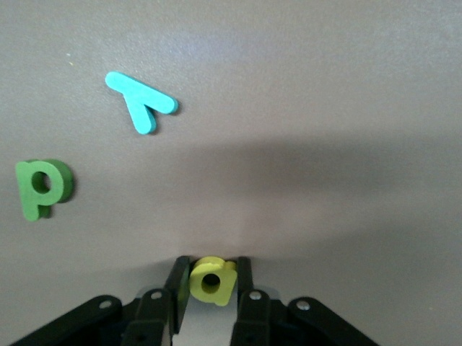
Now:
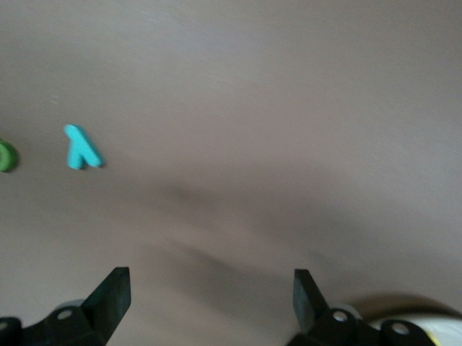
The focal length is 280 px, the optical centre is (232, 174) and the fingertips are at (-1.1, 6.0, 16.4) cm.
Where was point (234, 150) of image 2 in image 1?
out of view
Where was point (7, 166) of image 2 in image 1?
[64, 192]
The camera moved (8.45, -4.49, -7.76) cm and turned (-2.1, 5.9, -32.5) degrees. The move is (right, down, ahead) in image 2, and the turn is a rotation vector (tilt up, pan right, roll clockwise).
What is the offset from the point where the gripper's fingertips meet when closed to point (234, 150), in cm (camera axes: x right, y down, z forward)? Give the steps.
Same point in image 1: out of view, so can't triangulate
Depth ≈ 21.1 cm
Right of the camera = (x − centre x) × depth / focal length = (234 − 232) × 21.1 / 280 = 0.2 cm
Down from the camera = (y − centre y) × depth / focal length = (150 − 174) × 21.1 / 280 = -1.8 cm
Offset = (right, down, depth) − fingertips = (0.2, -1.8, 21.1) − (-1.1, 6.0, 16.4) = (1.3, -7.8, 4.7) cm
Would closing now pinch that exact spot? no
